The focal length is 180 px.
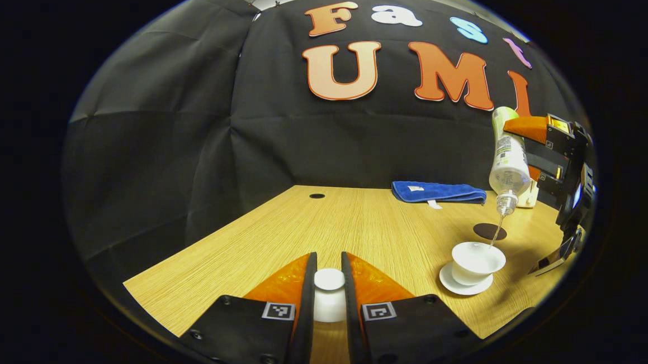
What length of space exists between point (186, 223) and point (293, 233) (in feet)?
1.293

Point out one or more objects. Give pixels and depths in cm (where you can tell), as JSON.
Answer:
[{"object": "white lid", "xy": [329, 295], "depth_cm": 9.0}, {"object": "teacup", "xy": [476, 262]}, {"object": "dark round coaster", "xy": [490, 231]}, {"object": "folded blue cloth", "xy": [438, 192], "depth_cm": 54.8}]

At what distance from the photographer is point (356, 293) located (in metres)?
0.084

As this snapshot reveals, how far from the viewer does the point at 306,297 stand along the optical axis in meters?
0.079

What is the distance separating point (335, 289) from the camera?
94 millimetres

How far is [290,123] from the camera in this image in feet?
2.222

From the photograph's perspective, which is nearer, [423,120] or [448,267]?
[448,267]

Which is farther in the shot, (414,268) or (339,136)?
(339,136)

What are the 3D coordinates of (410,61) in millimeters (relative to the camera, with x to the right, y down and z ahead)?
(334, -534, 483)

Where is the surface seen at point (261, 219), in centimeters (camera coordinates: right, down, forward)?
(-16.1, 10.9, 43.6)

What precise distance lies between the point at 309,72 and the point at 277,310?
0.775 meters

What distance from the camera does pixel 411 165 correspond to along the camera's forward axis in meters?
0.646

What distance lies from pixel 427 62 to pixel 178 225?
1104 mm

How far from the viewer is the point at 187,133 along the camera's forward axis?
0.429 m

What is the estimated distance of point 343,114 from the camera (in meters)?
0.635

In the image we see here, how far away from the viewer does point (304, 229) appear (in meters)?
0.392

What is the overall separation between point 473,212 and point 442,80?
22.03 inches

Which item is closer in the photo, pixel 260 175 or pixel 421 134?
pixel 421 134
